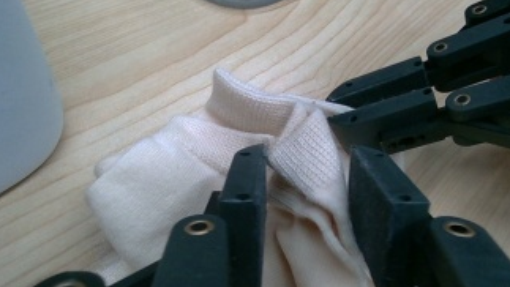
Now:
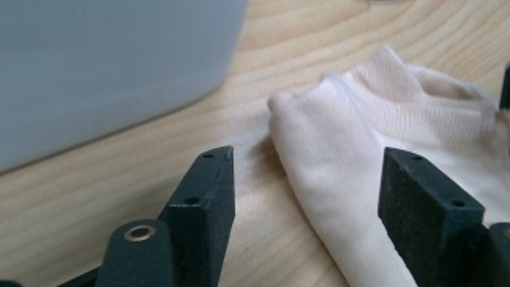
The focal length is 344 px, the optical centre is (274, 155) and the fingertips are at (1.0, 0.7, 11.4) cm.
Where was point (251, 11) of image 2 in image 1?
[103, 52]
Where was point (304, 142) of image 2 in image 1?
[126, 217]
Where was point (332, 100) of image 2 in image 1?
[150, 160]
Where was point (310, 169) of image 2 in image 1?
[142, 246]
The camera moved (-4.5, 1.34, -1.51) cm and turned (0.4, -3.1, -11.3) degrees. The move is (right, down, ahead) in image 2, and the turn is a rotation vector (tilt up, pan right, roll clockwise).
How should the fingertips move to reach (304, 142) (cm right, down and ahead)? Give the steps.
In image 1: (126, 217)
Lens distortion: small
With the camera's turn undone = (126, 217) rotated by (-0.4, 3.1, 11.3) degrees = (138, 190)
Parallax in x = 138 - 304 = -166 px
Pixels from centre = 138 - 274 = -136 px
Depth = (focal length * move right - pixels from centre * move ahead) / parallax = (344 * (-4.5) - (-136) * (-1.51)) / (-166) = (-1548 - 205.36) / (-166) = -1753.36 / (-166) = 10.6 cm
Right of the camera = (x - centre x) * depth / focal length = (304 - 274) * 10.6 / 344 = 0.9 cm
Down from the camera = (y - centre y) * depth / focal length = (142 - 155) * 10.6 / 344 = -0.4 cm
Offset = (right, down, depth) - fingertips = (0.9, -0.4, 10.6) - (1.0, 0.7, 11.4) = (-0.1, -1.1, -0.8) cm
Between the fingers? maybe
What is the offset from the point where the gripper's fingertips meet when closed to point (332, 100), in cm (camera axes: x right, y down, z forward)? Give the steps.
In image 1: (150, 160)
Lens distortion: small
With the camera's turn undone = (150, 160) rotated by (-0.4, 3.1, 11.3) degrees = (172, 140)
Parallax in x = 172 - 332 = -160 px
Pixels from centre = 172 - 274 = -102 px
Depth = (focal length * move right - pixels from centre * move ahead) / parallax = (344 * (-4.5) - (-102) * (-1.51)) / (-160) = (-1548 - 154.02) / (-160) = -1702.02 / (-160) = 10.6 cm
Right of the camera = (x - centre x) * depth / focal length = (332 - 274) * 10.6 / 344 = 1.8 cm
Down from the camera = (y - centre y) * depth / focal length = (100 - 155) * 10.6 / 344 = -1.7 cm
Offset = (right, down, depth) - fingertips = (1.8, -1.7, 10.6) - (1.0, 0.7, 11.4) = (0.8, -2.4, -0.8) cm
Between the fingers? no
